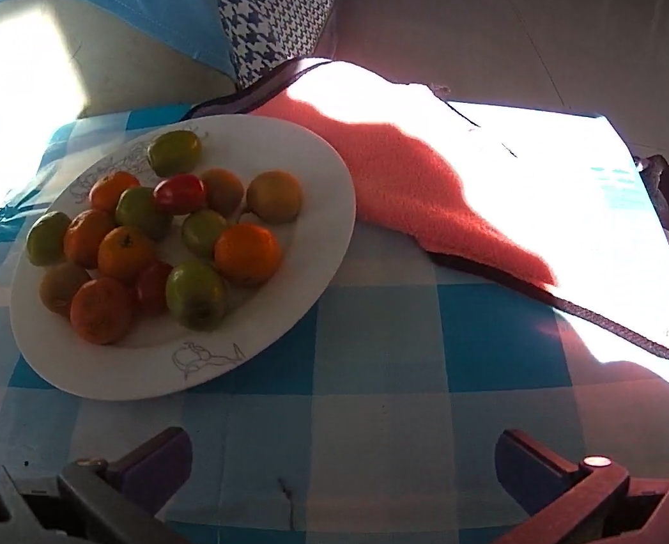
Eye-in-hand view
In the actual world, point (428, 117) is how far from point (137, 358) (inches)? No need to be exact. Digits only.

8

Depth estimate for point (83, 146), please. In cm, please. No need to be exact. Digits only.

34

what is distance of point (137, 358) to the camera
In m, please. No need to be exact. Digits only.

0.20

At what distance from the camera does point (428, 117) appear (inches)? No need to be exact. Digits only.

10

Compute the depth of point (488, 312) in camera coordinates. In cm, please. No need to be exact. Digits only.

21

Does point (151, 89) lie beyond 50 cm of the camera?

No

